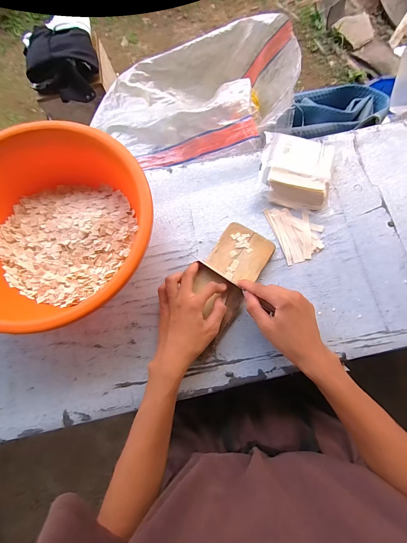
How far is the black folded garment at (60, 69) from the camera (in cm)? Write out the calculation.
Opposite edges: (64, 30), (64, 102)
Actual size ≈ 27.8 cm
Apparent size = 102 - 30 = 72 px
Focal length ≈ 270 px
Depth = focal length * actual size / apparent size = 270 * 27.8 / 72 = 104.2 cm
